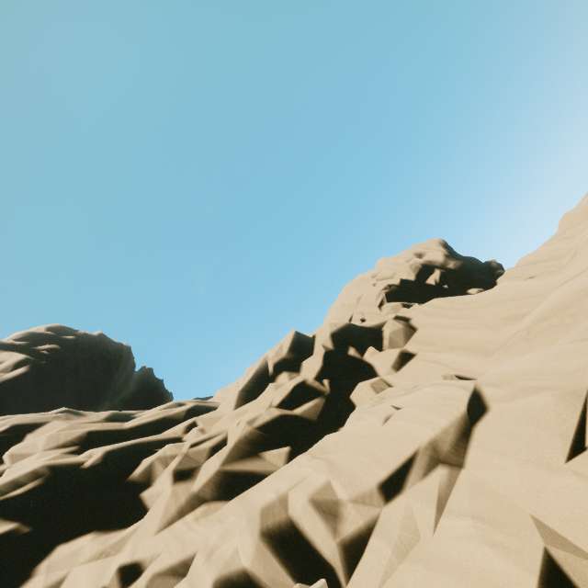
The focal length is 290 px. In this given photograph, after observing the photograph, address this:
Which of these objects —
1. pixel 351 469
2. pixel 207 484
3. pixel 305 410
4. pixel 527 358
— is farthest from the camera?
pixel 305 410

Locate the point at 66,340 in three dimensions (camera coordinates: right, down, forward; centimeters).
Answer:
(-3096, 632, 4003)

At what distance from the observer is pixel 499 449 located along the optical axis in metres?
5.29

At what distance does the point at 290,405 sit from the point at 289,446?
1.89 m

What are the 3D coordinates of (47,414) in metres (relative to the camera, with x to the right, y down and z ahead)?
(-11.61, 5.69, 13.84)

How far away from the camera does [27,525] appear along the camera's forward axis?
8.89 metres

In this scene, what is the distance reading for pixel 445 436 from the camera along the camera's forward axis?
19.5 feet

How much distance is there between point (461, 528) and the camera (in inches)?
170

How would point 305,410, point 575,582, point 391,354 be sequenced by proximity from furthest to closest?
point 391,354 → point 305,410 → point 575,582

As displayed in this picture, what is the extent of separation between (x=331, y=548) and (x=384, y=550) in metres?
1.00

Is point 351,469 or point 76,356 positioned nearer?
point 351,469

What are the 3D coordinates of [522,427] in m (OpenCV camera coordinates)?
(4.03, 2.36, 5.20)

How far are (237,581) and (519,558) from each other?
490cm

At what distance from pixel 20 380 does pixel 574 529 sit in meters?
39.1

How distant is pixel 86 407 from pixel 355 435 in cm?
4065

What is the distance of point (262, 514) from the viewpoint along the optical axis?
5926 mm

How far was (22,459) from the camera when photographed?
36.8 ft

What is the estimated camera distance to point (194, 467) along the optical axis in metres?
9.73

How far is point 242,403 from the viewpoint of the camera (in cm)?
1306

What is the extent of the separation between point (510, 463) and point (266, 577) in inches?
191

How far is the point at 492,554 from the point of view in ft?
12.3

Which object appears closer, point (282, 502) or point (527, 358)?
point (282, 502)

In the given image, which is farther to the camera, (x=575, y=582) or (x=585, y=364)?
(x=585, y=364)
